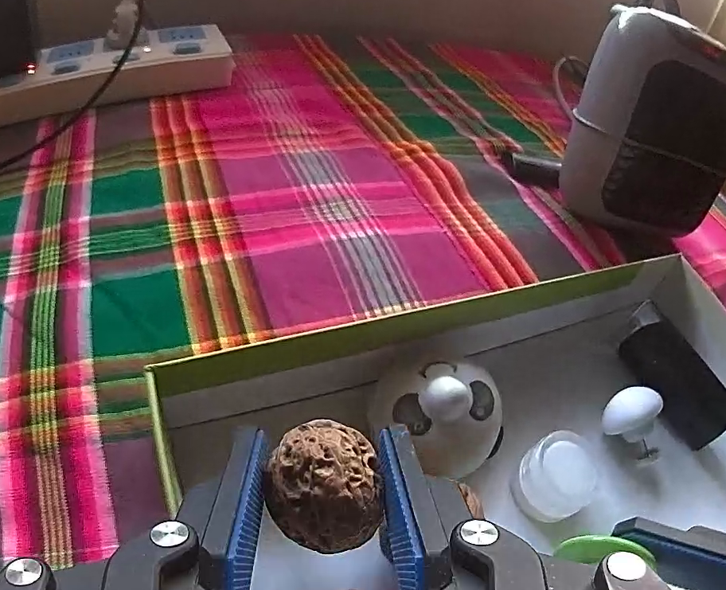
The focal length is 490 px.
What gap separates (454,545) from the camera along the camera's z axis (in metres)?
0.08

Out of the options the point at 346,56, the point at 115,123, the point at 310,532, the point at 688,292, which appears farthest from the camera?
the point at 346,56

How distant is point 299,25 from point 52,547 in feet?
1.51

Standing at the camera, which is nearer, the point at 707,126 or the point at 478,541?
the point at 478,541

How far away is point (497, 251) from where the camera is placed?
0.23 meters

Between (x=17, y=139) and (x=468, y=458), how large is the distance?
0.969ft

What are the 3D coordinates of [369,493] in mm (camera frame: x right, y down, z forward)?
(2, 43, 101)

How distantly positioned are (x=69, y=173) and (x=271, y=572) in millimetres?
214

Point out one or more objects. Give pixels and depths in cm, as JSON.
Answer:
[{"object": "black charger", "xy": [5, 27], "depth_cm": 21.5}, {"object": "grey heater", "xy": [660, 131], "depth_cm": 21.5}, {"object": "brown wrinkled walnut", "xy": [322, 494], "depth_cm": 9.8}]

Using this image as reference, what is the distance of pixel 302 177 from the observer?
9.53 inches

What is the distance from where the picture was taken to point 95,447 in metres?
0.13

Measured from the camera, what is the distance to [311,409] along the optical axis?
6.09 inches

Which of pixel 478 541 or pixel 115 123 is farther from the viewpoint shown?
pixel 115 123

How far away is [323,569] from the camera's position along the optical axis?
12.2cm

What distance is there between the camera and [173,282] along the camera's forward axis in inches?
7.11

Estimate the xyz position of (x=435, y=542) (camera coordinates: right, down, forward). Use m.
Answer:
(0.013, 0.042, 0.076)

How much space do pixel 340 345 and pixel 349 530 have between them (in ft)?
0.19

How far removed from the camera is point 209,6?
1.240ft
